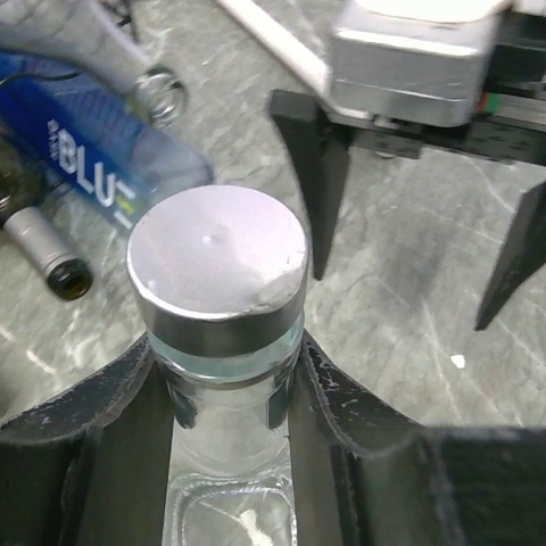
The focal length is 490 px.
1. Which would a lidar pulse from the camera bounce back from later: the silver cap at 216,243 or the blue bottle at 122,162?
The blue bottle
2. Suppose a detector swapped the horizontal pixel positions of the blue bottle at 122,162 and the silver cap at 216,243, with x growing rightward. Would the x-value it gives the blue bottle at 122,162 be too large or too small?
Too large
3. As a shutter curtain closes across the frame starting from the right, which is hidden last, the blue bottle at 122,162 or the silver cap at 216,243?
The blue bottle
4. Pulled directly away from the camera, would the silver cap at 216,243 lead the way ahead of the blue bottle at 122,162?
No
